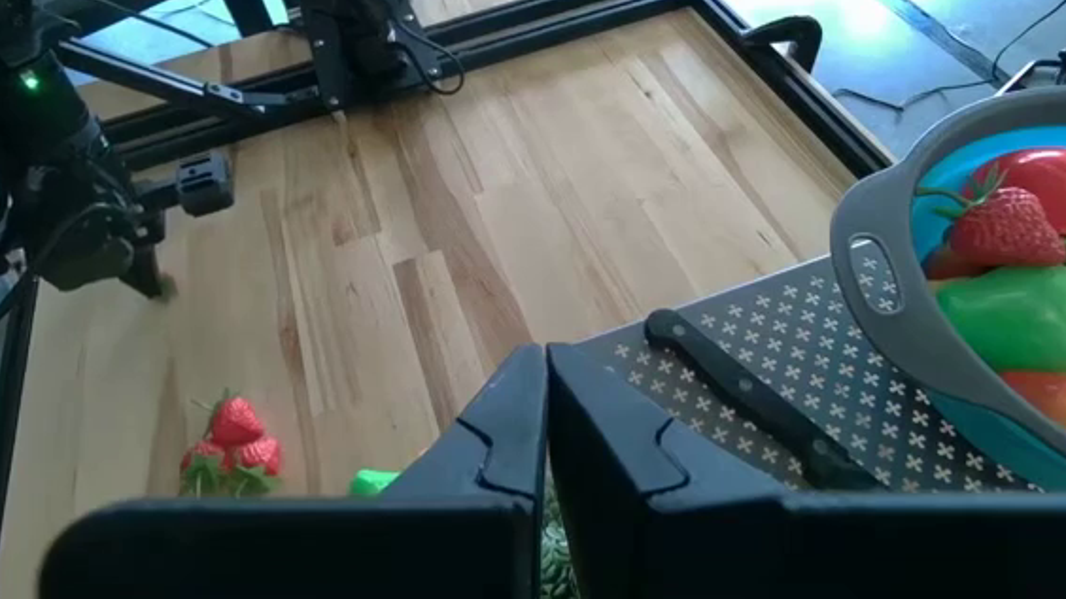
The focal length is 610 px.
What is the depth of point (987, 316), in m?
0.238
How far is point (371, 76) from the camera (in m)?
0.643
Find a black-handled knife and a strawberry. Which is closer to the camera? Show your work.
Black-handled knife: pixel (832, 473), depth ≈ 26.0 cm
Strawberry: pixel (237, 427), depth ≈ 42.6 cm
Compare the depths: 26.0 < 42.6
Answer: black-handled knife
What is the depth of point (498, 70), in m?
0.665
